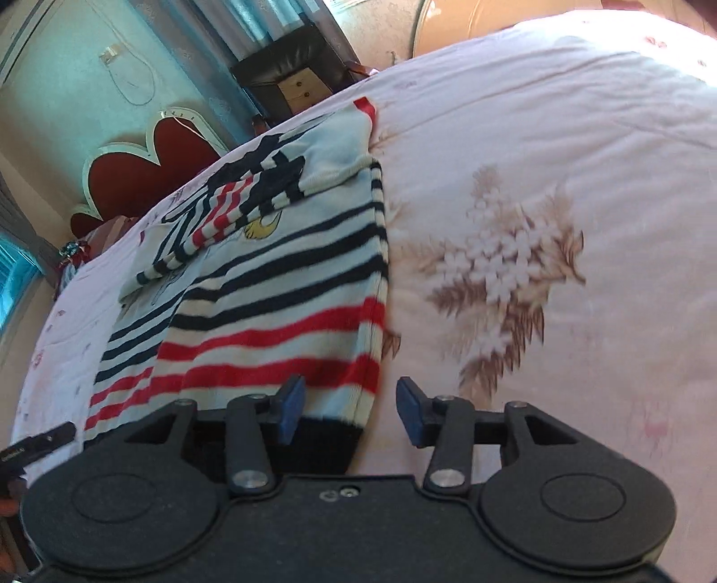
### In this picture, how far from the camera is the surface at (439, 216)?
Along the camera's viewing axis, the surface at (439, 216) is 23.5 cm out.

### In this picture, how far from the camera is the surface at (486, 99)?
Along the camera's viewing axis, the surface at (486, 99) is 30.0 cm out.

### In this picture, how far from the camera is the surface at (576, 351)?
Along the camera's viewing axis, the surface at (576, 351) is 13.9 cm out.

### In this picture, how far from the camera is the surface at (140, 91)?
Along the camera's viewing axis, the surface at (140, 91) is 126.3 cm out.

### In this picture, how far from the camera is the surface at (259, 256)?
Along the camera's viewing axis, the surface at (259, 256) is 30.2 cm out.

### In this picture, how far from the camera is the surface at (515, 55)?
Along the camera's viewing axis, the surface at (515, 55) is 34.1 cm out.

